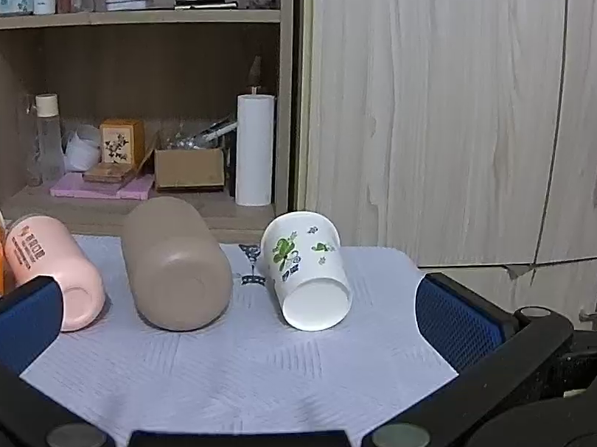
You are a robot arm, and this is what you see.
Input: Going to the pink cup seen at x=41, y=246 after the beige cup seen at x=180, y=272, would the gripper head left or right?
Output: left
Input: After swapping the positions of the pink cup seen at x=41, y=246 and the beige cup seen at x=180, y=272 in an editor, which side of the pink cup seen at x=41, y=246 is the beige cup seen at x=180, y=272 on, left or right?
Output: left
